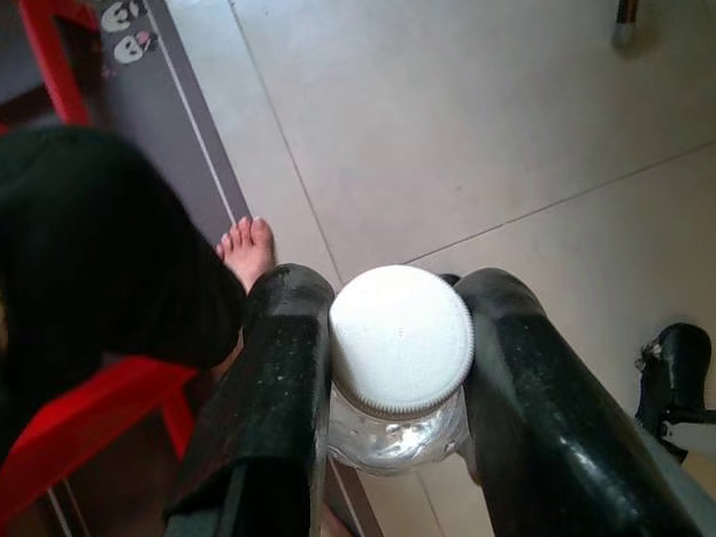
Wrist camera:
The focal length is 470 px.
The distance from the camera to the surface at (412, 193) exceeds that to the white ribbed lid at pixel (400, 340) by 57.8cm.
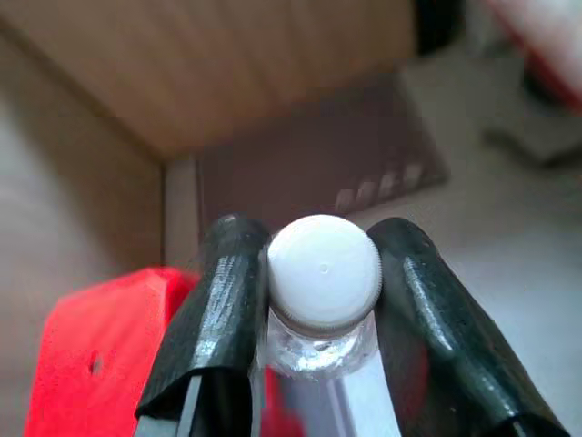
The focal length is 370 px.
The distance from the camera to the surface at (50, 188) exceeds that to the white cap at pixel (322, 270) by 78.4cm.
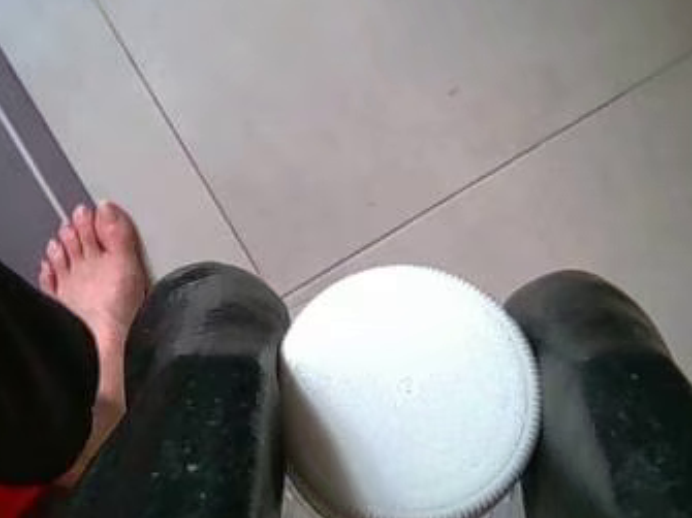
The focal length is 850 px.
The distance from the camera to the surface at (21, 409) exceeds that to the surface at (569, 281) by 31.1cm.
